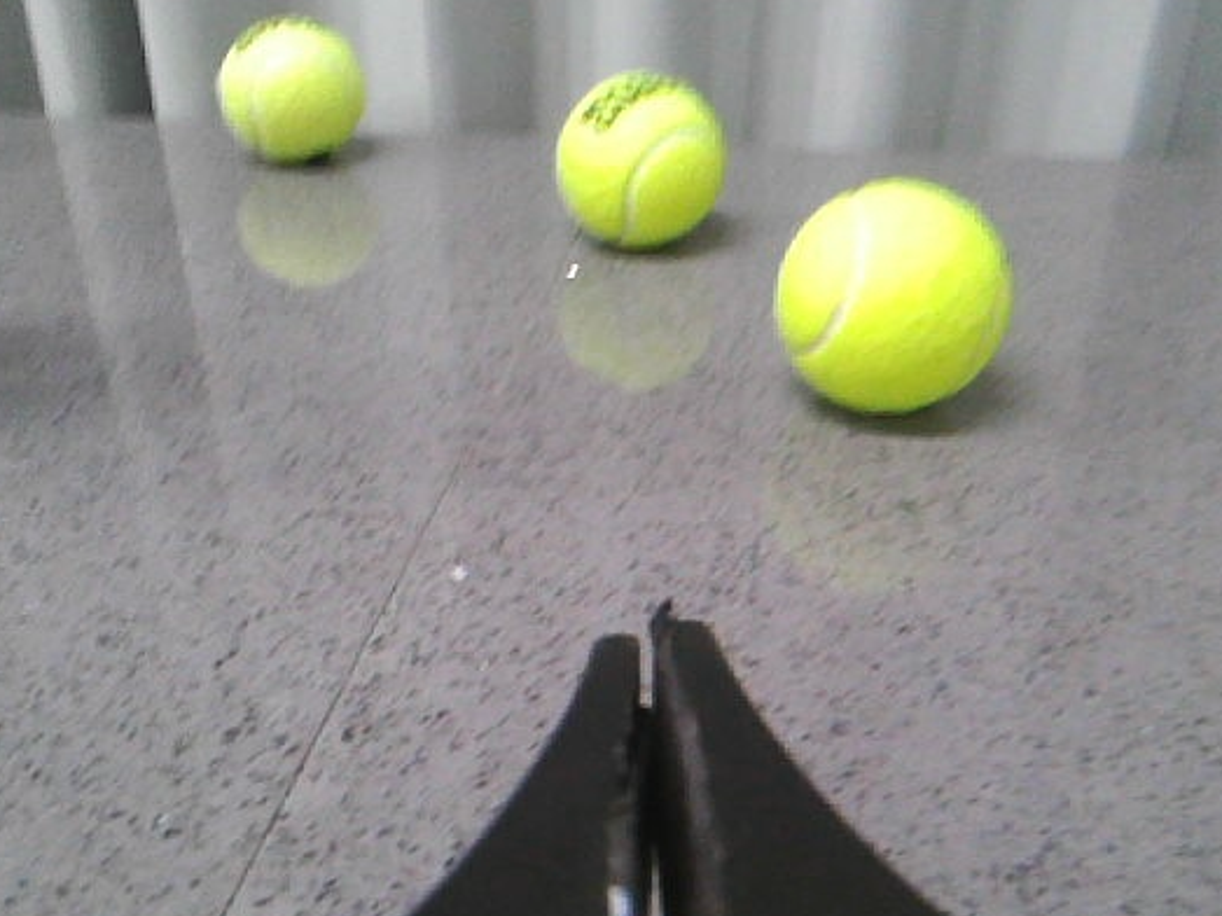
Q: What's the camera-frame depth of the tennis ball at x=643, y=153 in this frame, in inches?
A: 17.0 in
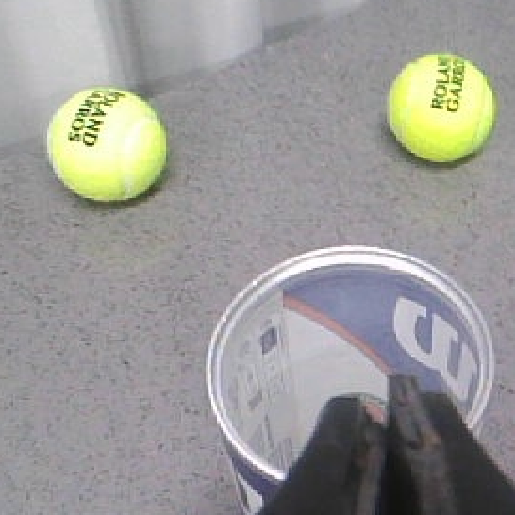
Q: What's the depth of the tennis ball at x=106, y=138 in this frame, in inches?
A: 19.9 in
